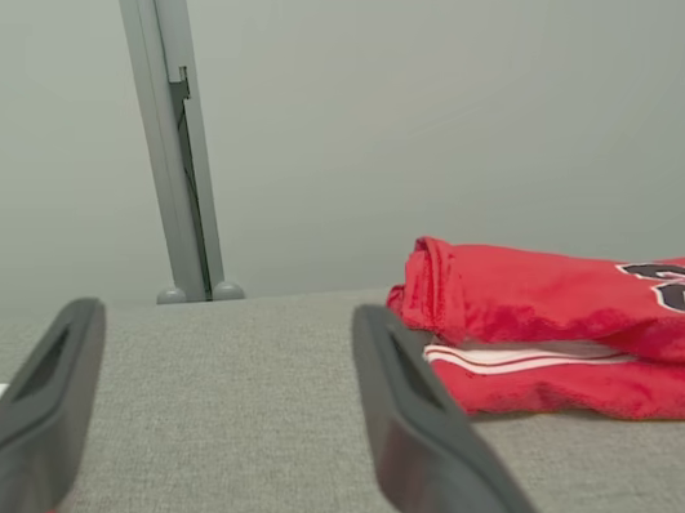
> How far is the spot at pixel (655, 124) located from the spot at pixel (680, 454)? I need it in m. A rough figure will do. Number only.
0.51
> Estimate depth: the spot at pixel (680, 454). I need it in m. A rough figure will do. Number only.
0.30
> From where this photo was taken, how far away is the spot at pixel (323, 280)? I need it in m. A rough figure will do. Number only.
0.78
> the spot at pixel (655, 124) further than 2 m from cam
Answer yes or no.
No.
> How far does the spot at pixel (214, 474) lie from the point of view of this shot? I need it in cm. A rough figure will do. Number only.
28
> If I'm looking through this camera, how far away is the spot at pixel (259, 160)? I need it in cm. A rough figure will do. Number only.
71
